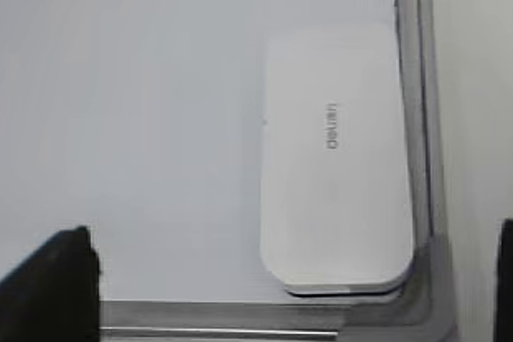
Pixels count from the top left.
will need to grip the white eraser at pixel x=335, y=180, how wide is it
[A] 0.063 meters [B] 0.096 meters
A
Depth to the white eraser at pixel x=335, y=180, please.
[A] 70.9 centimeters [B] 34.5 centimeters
B
